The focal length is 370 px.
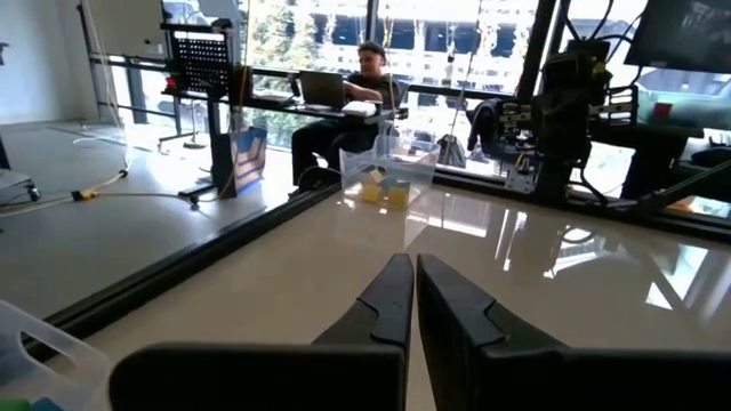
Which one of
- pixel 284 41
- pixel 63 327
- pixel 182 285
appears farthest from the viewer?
pixel 284 41

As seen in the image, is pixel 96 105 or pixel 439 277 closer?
pixel 439 277

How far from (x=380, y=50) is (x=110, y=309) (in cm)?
236.6

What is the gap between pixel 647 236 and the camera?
59.3 centimetres

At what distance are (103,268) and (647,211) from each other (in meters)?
2.194

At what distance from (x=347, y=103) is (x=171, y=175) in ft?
5.977

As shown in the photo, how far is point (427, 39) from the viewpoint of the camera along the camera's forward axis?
2.931m

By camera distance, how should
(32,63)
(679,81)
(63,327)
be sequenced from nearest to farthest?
(63,327) → (679,81) → (32,63)

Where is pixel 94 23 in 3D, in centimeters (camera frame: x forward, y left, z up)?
(369.4, 277.3, 188.2)

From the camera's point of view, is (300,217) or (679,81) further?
(679,81)

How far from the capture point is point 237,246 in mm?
448

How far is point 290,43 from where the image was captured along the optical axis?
339.4 cm

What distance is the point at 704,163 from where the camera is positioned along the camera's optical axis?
2.870ft

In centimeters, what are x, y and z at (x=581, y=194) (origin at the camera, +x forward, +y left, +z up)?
(70.0, -40.6, 2.9)

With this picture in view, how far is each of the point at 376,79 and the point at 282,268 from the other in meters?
2.205

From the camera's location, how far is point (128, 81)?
4.168 metres

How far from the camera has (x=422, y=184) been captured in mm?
680

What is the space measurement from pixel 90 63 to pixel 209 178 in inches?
100.71

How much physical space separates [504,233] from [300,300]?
0.335 m

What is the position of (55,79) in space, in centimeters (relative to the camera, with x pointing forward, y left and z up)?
(414.9, 355.4, 147.8)

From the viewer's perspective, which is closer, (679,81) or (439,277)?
(439,277)

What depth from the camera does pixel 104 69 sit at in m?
4.150

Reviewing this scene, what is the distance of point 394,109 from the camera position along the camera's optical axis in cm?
241.1
